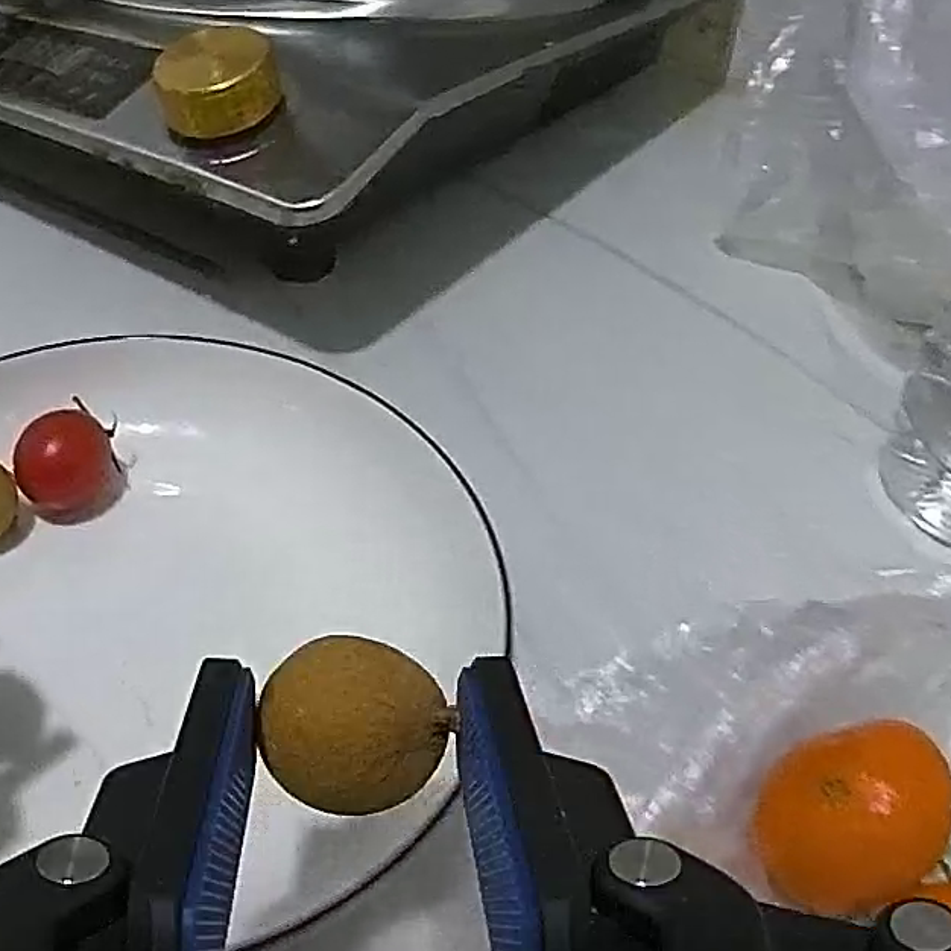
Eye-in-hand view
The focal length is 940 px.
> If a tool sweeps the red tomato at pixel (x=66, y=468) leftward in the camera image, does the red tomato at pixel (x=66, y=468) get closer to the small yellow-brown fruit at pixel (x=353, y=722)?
no
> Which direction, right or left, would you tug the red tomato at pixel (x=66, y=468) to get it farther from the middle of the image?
left
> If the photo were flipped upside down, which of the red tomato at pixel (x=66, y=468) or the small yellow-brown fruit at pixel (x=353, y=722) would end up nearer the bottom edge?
the red tomato
